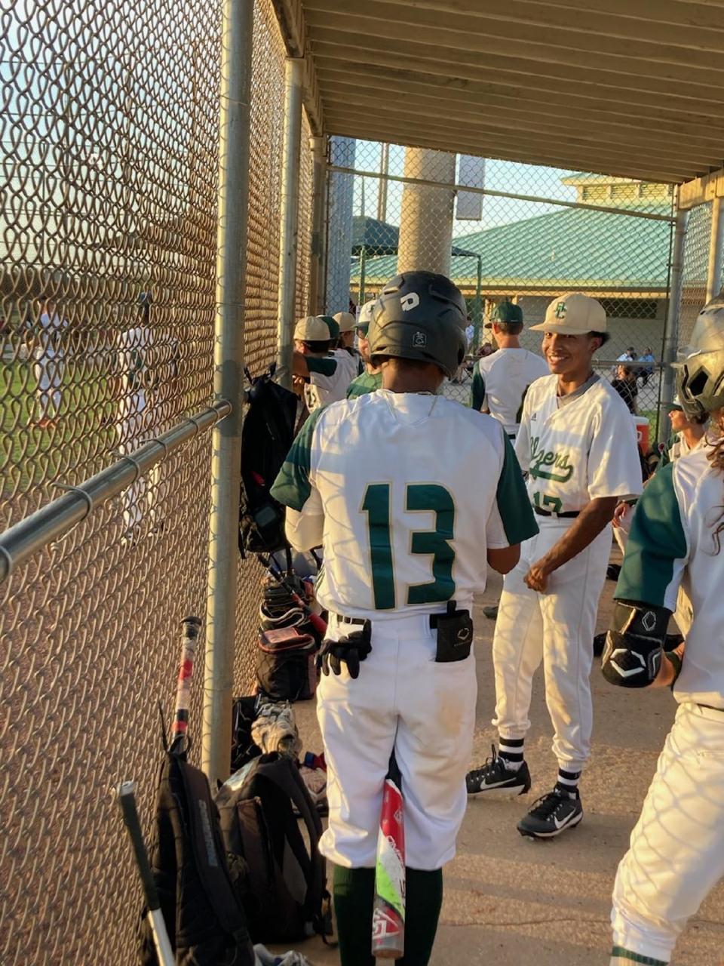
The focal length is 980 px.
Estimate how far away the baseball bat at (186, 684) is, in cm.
261.1
